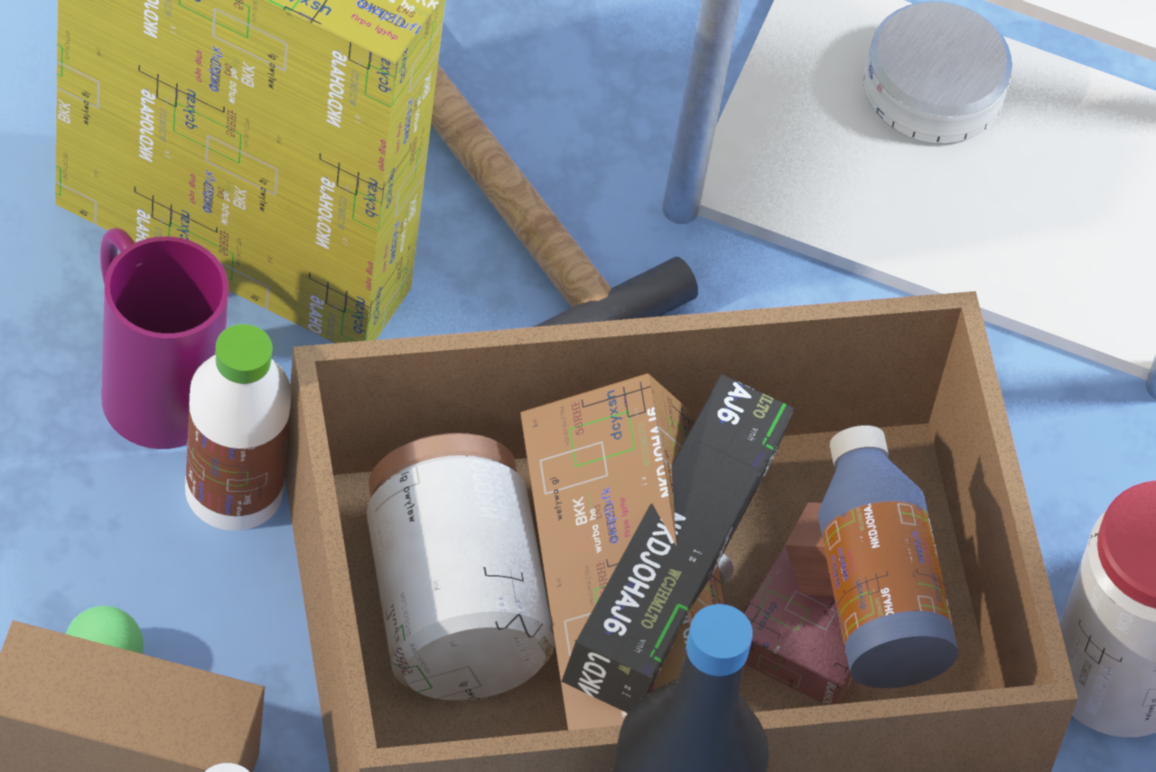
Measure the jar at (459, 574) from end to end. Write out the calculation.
Real size ≈ 14.4 cm
Edges: (436, 435), (480, 697)
Size in the image = √((480 − 436)² + (697 − 435)²) = 266 px
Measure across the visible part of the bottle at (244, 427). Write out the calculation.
Real size ≈ 5.4 cm
Edges: (188, 423), (287, 431)
Size in the image = √((287 − 188)² + (431 − 423)²) = 99 px
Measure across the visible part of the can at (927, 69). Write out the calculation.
Real size ≈ 8.4 cm
Edges: (867, 54), (1007, 89)
Size in the image = √((1007 − 867)² + (89 − 54)²) = 144 px
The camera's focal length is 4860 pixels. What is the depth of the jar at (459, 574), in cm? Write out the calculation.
Distance from the camera = focal length × real size / size in the image = 4860 × 14.4 / 266 = 263.1 cm
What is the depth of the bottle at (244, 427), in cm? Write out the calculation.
Distance from the camera = focal length × real size / size in the image = 4860 × 5.4 / 99 = 265.1 cm
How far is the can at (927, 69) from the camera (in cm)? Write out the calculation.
Distance from the camera = focal length × real size / size in the image = 4860 × 8.4 / 144 = 283.5 cm
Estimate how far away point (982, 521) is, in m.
2.669
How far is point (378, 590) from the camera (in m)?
2.675
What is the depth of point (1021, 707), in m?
2.541
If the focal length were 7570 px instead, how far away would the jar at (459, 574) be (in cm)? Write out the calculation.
Distance from the camera = focal length × real size / size in the image = 7570 × 14.4 / 266 = 409.8 cm
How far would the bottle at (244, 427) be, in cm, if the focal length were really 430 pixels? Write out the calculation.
Distance from the camera = focal length × real size / size in the image = 430 × 5.4 / 99 = 23.5 cm
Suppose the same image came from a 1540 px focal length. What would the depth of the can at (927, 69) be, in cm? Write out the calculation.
Distance from the camera = focal length × real size / size in the image = 1540 × 8.4 / 144 = 89.8 cm
